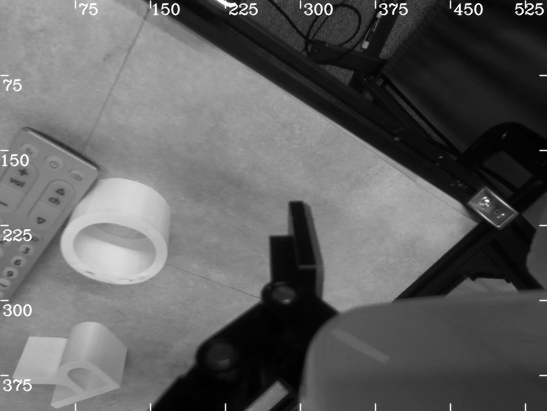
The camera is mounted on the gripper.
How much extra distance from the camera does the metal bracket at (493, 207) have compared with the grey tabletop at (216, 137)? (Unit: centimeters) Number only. 5.3
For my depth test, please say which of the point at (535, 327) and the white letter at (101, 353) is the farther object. white letter at (101, 353)
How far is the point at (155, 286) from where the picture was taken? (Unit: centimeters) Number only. 34.0
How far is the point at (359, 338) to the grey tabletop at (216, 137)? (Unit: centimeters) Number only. 21.1
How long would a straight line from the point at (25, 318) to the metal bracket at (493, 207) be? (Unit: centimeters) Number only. 39.2
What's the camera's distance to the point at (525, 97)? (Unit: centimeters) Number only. 71.9
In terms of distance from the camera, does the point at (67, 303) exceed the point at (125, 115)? yes
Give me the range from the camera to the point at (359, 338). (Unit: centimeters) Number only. 7.5
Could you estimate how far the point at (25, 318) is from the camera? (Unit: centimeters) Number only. 34.3
